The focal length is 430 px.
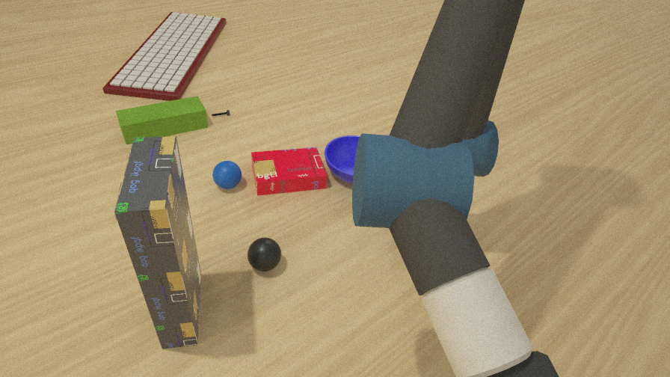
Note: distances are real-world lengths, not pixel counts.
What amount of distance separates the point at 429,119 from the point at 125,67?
2.333 feet

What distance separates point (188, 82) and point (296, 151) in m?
0.299

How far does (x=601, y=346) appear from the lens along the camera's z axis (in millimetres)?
486

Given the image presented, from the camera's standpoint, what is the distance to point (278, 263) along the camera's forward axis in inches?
20.02

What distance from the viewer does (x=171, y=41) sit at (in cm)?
89.6

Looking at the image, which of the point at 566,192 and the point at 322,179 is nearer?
the point at 322,179

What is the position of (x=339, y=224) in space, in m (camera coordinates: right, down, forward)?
(0.006, 0.048, 0.585)

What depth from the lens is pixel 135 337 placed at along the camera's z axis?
44.0cm

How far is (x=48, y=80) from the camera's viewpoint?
77.2cm

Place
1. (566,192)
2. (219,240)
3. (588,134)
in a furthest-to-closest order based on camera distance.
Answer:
(588,134)
(566,192)
(219,240)

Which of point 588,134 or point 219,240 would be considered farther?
point 588,134

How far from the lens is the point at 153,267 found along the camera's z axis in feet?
1.140

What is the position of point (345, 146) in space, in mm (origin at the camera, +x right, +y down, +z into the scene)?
(17, -66, 682)

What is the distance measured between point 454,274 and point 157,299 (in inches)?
10.34

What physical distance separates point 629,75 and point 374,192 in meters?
1.073

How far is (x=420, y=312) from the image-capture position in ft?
1.626

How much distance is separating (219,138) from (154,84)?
180 millimetres

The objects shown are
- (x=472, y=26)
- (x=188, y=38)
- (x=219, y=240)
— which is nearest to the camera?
(x=472, y=26)

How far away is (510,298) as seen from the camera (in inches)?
20.58

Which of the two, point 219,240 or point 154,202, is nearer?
point 154,202

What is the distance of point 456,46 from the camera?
285 mm

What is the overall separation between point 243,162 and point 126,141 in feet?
0.594

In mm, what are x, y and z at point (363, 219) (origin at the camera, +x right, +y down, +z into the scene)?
(18, 20, 272)
